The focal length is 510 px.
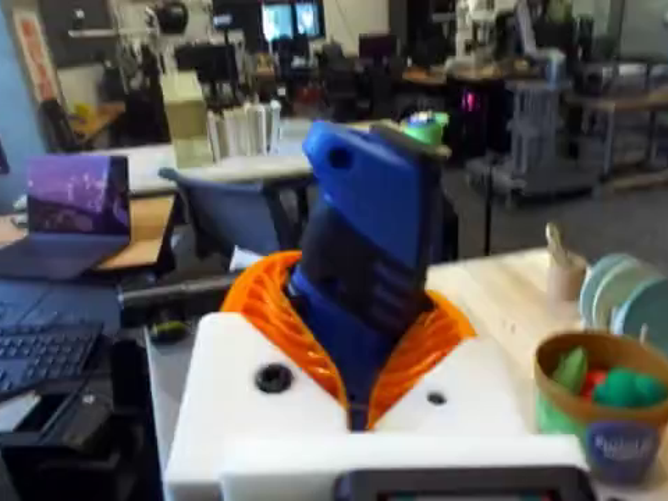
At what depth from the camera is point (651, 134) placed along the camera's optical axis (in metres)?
4.216

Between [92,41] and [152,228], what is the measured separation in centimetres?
362.7

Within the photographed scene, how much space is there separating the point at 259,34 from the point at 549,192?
3.266 meters

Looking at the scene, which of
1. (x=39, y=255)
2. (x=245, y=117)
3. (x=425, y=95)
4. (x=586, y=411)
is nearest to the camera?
(x=586, y=411)

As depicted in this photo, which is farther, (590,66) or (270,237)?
(590,66)

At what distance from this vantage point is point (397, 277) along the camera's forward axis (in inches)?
6.56

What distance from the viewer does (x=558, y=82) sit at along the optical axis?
11.944ft

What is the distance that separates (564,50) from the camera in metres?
3.880

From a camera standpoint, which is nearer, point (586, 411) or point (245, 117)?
point (586, 411)

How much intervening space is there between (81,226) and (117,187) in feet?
0.532

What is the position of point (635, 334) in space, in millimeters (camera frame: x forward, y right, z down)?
(629, 380, 106)

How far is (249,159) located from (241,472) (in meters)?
2.191

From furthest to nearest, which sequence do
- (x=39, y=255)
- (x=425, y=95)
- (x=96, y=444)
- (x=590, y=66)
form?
(x=425, y=95)
(x=590, y=66)
(x=39, y=255)
(x=96, y=444)

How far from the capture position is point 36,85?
291.2 centimetres

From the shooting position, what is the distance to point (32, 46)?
2.954 meters

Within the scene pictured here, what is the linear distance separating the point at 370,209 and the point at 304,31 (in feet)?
19.064

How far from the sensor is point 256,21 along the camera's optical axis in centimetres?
514.0

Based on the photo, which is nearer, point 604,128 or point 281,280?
point 281,280

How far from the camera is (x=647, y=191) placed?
13.256ft

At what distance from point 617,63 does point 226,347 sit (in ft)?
14.429

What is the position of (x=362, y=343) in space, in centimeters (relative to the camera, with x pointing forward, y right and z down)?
(17.2, 1.0, 3.1)

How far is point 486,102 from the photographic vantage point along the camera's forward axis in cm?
427.9

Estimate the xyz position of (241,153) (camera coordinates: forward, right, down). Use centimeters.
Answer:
(226.3, -40.8, -42.9)
